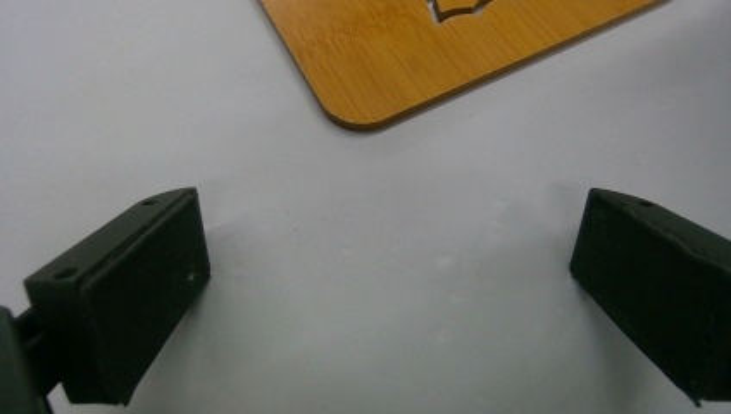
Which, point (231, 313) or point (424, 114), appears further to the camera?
point (424, 114)

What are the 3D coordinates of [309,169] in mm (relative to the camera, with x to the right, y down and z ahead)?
(-16, -11, 108)

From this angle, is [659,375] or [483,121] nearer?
[659,375]

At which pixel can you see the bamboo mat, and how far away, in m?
[449,52], 0.119 m

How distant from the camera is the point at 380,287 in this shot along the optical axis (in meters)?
0.10

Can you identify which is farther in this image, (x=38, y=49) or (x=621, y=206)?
(x=38, y=49)

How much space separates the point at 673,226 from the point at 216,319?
0.10m

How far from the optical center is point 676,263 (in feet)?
0.20

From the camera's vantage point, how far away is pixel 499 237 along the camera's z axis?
0.10 metres

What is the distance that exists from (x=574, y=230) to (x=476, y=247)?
2.8 centimetres

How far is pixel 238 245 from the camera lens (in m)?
0.10

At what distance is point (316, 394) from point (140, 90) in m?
0.11

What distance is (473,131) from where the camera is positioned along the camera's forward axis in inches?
4.41

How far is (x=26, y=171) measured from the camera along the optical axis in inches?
4.29

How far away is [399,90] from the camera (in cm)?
11.4

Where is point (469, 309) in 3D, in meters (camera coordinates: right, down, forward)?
(0.026, 0.026, 0.095)

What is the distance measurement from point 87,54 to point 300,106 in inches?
3.00

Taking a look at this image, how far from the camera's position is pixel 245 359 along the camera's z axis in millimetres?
91
